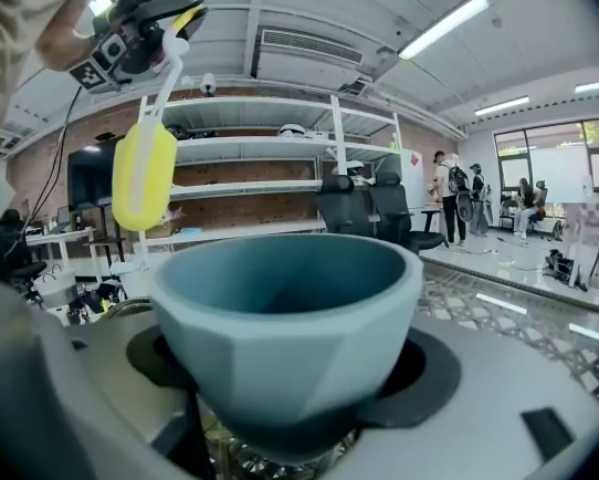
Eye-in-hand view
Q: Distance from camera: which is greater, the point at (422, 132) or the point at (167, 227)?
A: The point at (422, 132).
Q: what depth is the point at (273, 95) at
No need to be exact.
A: 6ft.
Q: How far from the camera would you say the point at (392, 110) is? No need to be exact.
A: 8ft.
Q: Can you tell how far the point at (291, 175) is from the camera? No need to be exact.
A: 7ft.
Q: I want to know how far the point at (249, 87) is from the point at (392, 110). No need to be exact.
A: 8ft.
